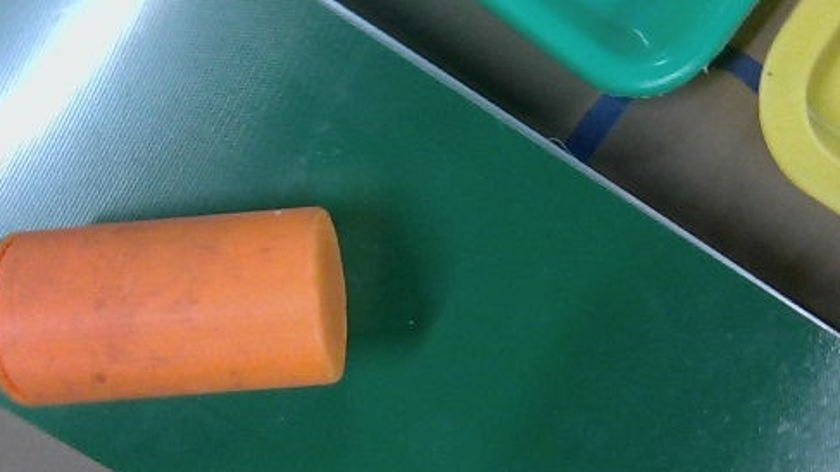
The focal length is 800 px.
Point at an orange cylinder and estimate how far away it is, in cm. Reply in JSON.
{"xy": [200, 304], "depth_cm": 18.1}
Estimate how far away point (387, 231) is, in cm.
21.8
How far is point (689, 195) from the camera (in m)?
0.284
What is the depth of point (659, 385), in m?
0.226
